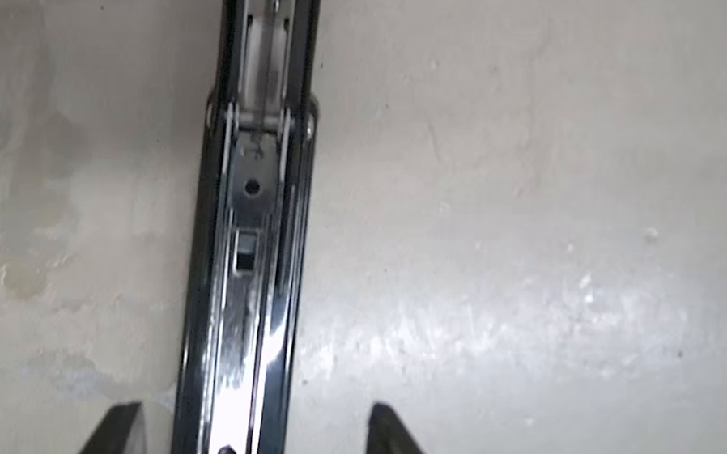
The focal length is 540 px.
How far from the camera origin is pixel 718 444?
7.93 inches

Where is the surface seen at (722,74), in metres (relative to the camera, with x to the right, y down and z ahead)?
(0.094, -0.041, 0.167)

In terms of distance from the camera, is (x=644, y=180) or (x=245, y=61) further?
(x=644, y=180)

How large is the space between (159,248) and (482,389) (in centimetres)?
10.7

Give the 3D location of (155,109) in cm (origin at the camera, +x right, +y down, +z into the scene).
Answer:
(-6.2, -3.2, 15.0)

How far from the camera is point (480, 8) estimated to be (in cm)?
15.2

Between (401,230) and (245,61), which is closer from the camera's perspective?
(245,61)

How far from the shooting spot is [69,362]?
17.0 centimetres

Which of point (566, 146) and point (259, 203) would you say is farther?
point (566, 146)

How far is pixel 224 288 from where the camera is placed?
5.48 inches

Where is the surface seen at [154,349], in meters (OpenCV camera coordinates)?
(-0.068, 0.036, 0.172)

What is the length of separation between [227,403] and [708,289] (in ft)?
0.461

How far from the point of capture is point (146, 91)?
14.8 centimetres

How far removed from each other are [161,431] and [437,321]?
0.311 ft

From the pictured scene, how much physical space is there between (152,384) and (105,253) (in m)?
0.043

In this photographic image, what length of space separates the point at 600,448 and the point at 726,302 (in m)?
0.055

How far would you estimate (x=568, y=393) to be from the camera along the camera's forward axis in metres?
0.191

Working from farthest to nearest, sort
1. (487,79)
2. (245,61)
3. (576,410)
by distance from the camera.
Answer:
(576,410)
(487,79)
(245,61)

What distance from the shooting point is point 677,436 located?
7.84 inches

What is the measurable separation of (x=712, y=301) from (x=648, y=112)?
0.056 meters

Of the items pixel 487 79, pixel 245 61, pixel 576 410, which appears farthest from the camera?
pixel 576 410

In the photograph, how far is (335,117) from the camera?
0.156 m

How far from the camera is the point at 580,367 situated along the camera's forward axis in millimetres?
189
